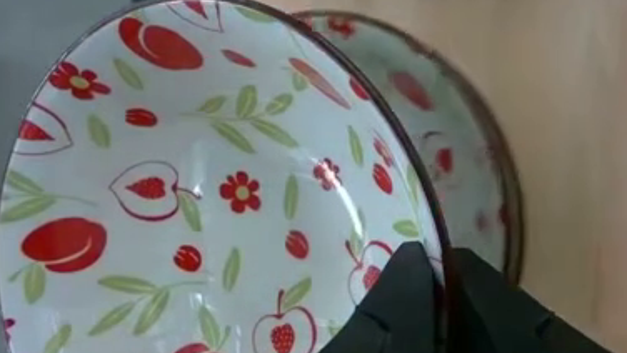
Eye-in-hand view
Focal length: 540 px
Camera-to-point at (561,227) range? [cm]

It's 31.2 centimetres away.

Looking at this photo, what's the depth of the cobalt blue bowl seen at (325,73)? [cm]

This image doesn't seem to have a cobalt blue bowl in it.

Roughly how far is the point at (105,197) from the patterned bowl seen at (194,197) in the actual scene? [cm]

About 2.4 centimetres apart.

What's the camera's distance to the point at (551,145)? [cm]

Maybe 31.7 centimetres.

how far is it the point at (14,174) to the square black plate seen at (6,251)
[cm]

I can't find the square black plate in this picture.

